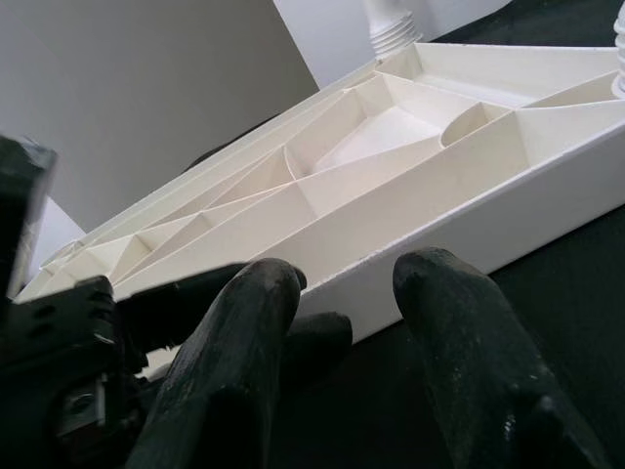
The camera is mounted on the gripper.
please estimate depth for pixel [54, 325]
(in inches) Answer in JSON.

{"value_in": 4.0}

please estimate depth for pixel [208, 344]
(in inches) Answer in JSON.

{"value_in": 2.5}

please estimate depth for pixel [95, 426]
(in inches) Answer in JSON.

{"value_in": 3.4}

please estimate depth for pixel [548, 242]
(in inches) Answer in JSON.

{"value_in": 5.8}

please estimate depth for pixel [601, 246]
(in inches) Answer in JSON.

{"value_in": 5.5}

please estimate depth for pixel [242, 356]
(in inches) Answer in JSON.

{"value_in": 2.4}

